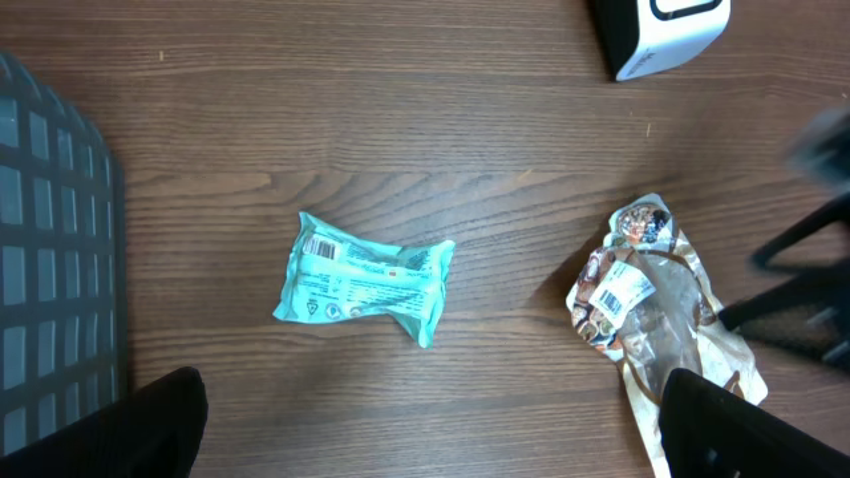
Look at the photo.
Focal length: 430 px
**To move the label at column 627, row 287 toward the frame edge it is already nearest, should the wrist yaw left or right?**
left

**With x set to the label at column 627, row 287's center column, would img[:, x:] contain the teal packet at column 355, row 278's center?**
no

